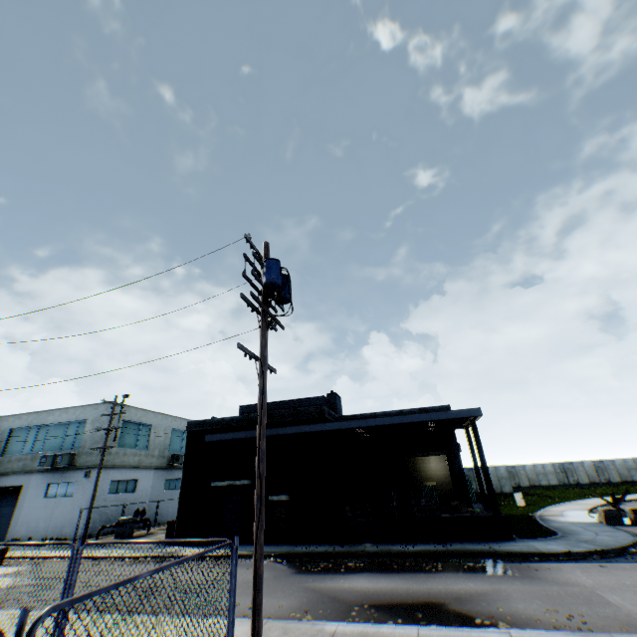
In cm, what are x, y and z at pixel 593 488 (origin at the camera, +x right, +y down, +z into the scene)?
(3383, 2086, 3916)

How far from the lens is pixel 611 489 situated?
35.3m

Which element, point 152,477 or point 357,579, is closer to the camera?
point 357,579

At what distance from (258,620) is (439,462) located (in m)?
24.8

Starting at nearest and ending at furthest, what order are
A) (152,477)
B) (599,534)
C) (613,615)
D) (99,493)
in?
(613,615) < (599,534) < (99,493) < (152,477)

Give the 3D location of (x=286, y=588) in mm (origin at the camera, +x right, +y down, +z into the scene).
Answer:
(-1108, 9260, 10914)

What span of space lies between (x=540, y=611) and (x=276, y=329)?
10125 millimetres

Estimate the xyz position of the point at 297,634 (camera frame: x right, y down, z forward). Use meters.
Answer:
(-0.48, 7.11, 7.16)

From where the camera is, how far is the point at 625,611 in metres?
7.78

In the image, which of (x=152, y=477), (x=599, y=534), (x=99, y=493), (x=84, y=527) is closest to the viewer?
(x=599, y=534)

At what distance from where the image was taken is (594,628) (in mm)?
7078

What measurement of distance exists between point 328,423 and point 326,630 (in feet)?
36.1

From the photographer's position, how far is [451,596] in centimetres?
935

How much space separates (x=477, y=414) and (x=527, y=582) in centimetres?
732

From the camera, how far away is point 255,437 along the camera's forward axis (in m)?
20.5

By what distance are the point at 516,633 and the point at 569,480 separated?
2000 inches

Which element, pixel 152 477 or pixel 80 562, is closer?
pixel 80 562

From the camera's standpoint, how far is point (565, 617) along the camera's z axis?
25.0ft

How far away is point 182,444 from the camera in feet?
116

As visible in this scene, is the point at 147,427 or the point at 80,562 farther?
the point at 147,427

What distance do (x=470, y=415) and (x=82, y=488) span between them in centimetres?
2889

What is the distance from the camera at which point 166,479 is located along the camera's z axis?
106 feet

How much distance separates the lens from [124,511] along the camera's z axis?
25.1 m
